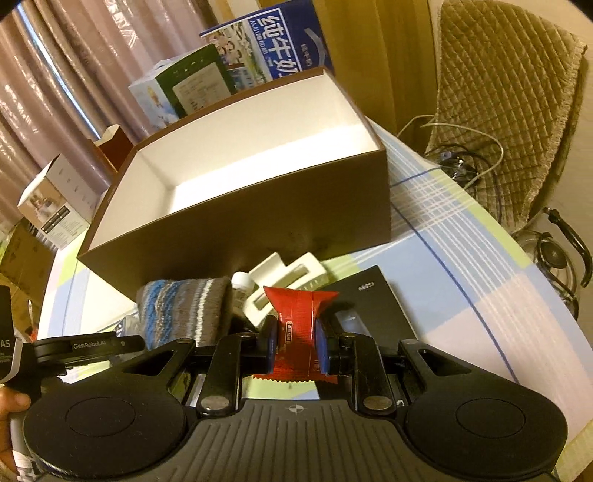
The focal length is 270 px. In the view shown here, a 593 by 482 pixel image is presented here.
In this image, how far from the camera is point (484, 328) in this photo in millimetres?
196

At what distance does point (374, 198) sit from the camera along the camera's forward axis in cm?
22.7

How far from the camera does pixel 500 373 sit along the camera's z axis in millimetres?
169

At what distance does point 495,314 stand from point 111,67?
1603 mm

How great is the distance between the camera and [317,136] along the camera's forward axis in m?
0.423

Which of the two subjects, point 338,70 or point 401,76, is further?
point 401,76

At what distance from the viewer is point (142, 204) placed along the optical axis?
0.393 m

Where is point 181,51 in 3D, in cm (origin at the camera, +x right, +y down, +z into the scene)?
(-56.9, -101.9, 101.2)

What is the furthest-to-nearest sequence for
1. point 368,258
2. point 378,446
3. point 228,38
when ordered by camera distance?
point 228,38 > point 368,258 > point 378,446

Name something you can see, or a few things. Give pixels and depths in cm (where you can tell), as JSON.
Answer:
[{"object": "white plastic clip", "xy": [285, 281]}, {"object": "quilted chair cover", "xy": [500, 96], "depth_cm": 44.8}, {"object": "brown box", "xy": [259, 218], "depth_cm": 23.4}, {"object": "flat black box", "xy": [371, 308], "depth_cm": 20.0}, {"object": "red snack packet", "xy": [300, 326], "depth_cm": 13.0}, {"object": "small white-capped bottle", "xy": [242, 284], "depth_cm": 28.1}]

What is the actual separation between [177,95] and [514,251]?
0.529 meters

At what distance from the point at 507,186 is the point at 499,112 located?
0.658 ft

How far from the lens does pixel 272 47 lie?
0.412 meters

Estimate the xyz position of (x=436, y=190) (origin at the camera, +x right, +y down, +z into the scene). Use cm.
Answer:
(16.9, -8.0, 29.9)

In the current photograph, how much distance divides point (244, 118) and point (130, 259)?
0.885 feet

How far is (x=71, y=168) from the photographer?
0.515 metres

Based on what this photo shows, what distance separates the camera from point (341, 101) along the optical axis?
314mm

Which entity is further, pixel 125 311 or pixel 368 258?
pixel 125 311
